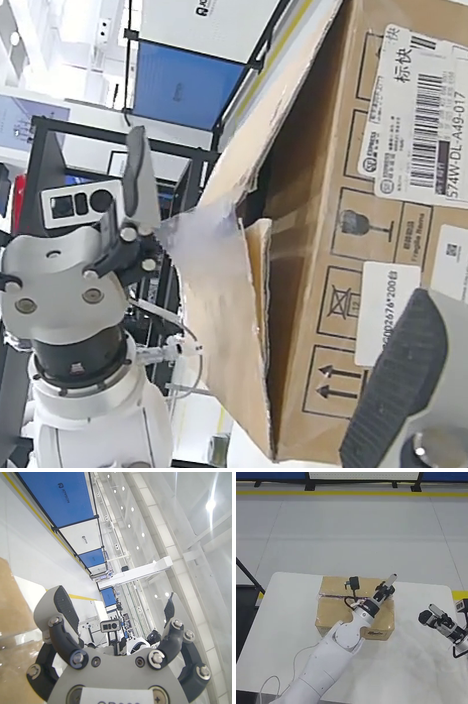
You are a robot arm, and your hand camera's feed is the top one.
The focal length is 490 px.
**Work out whether the surface at (x=411, y=360) or the labelled box at pixel (x=451, y=194) is the more distant one.**
The labelled box at pixel (x=451, y=194).

**Which is at less depth: the surface at (x=425, y=408) or the surface at (x=310, y=92)?**
The surface at (x=425, y=408).

**Of the two, the surface at (x=82, y=330) and the surface at (x=51, y=123), which one is farther back?**
The surface at (x=51, y=123).

**Compute the depth of the surface at (x=85, y=235) in camera coordinates.**
28.1 cm.

**How far is the surface at (x=425, y=408) located from the labelled box at pixel (x=451, y=194)?**
20.0 cm.

**Find the distance between the surface at (x=390, y=208) and the camera.**
25.2 cm.

**Roughly how far is the surface at (x=85, y=235) from the surface at (x=411, y=360) in the actual scene?**
22.6 cm.

